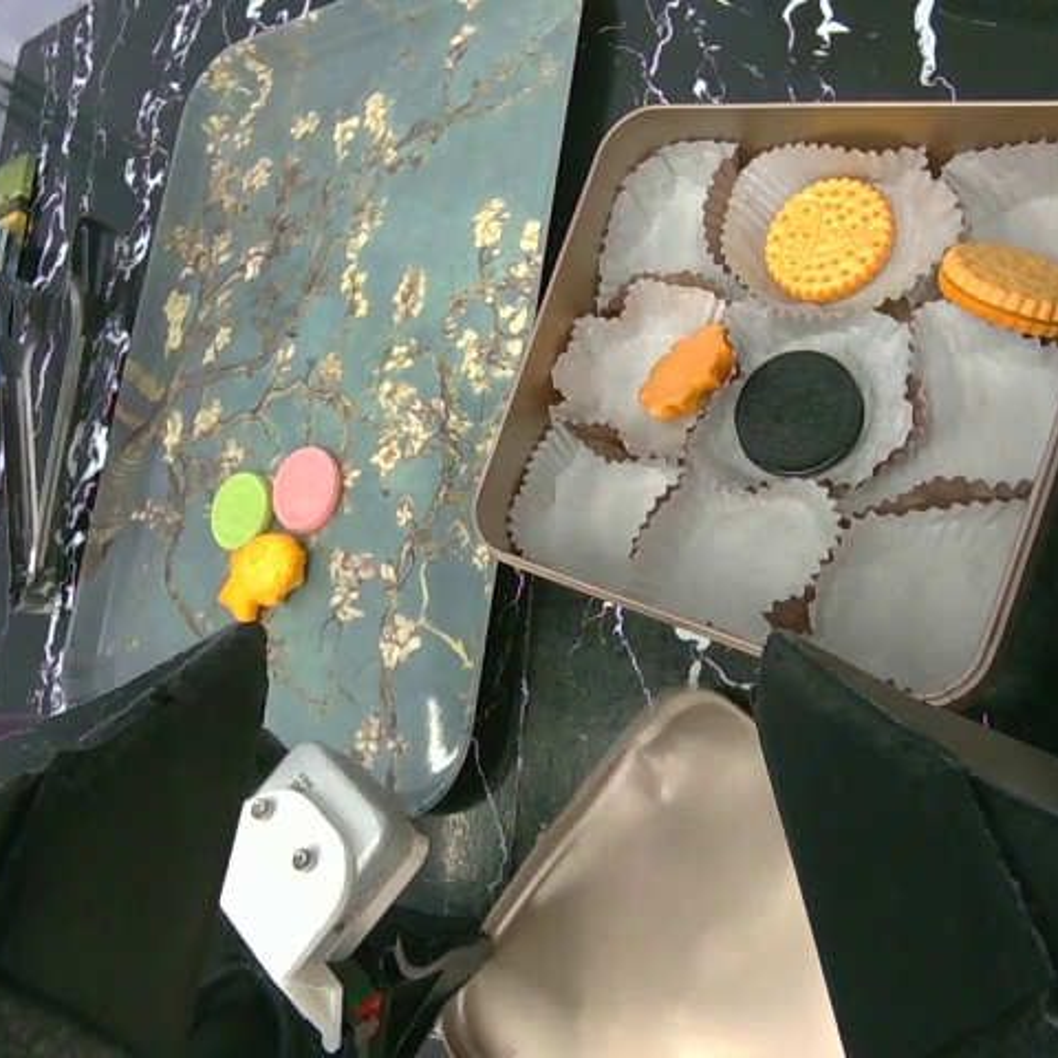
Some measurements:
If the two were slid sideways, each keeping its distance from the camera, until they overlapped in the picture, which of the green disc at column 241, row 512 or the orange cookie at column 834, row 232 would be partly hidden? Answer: the green disc
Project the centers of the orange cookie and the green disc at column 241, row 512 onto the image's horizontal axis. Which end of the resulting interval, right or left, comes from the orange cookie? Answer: right
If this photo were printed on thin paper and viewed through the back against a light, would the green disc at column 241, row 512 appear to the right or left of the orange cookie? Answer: right
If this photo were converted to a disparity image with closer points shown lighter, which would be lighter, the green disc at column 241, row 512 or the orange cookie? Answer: the orange cookie
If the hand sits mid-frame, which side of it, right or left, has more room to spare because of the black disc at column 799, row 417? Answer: left
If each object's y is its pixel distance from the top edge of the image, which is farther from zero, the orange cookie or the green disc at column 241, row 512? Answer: the green disc
